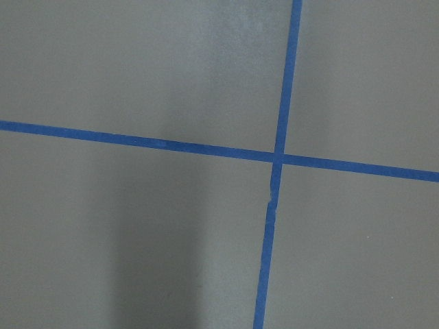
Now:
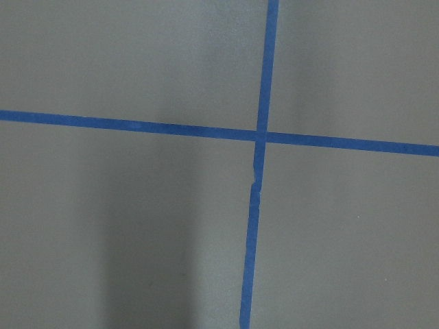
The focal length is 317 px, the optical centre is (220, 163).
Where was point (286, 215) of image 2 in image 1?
[299, 233]
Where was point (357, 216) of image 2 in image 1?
[367, 237]
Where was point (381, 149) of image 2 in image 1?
[391, 174]
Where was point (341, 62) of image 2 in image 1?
[355, 92]
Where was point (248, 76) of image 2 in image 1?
[268, 101]
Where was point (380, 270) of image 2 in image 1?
[387, 288]
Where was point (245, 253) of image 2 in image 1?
[260, 267]
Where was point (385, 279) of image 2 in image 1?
[391, 297]
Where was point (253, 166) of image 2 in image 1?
[270, 185]
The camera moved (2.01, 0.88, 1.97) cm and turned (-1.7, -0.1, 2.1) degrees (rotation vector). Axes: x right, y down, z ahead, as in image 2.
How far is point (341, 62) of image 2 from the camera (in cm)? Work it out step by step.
In image 1: (355, 92)
Lens distortion: small
Corrected for the turn = (355, 92) rotated by (1.7, 0.1, -2.1) degrees = (354, 77)
Disparity in y = 77 - 62 = 15 px
Pixels from centre = 77 - 163 = -86 px
Depth = (focal length × move down - pixels from centre × move ahead) / disparity = (317 × 0.88 - (-86) × 1.97) / 15 = (278.96 - (-169.42)) / 15 = 448.38 / 15 = 29.9 cm
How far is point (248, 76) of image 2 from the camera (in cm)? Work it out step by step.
In image 1: (268, 101)
Lens distortion: small
Corrected for the turn = (268, 101) rotated by (1.7, 0.1, -2.1) degrees = (266, 89)
Disparity in x = 266 - 248 = 18 px
Pixels from centre = 266 - 220 = 46 px
Depth = (focal length × move right - pixels from centre × move ahead) / disparity = (317 × 2.01 - 46 × 1.97) / 18 = (637.17 - 90.62) / 18 = 546.55 / 18 = 30.4 cm
